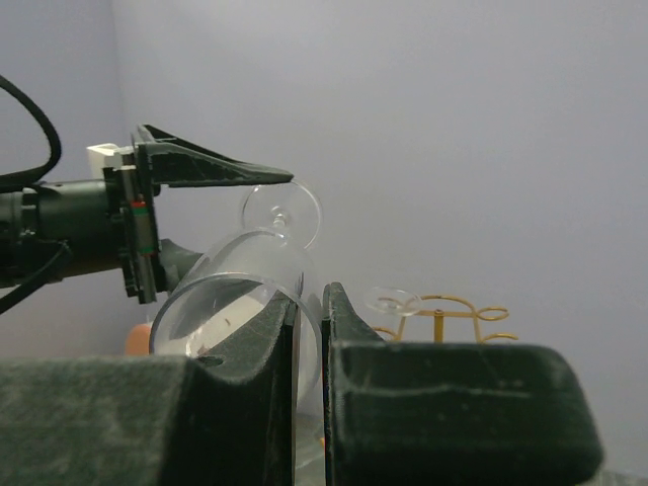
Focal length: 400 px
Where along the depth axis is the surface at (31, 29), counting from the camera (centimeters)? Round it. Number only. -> 56
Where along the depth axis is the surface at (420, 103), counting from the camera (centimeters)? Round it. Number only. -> 59
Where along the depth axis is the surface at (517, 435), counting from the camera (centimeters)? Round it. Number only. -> 3
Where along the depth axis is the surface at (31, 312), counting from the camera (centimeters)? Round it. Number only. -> 59
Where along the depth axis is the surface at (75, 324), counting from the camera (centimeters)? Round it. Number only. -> 66
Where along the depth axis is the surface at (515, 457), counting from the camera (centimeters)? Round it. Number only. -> 3
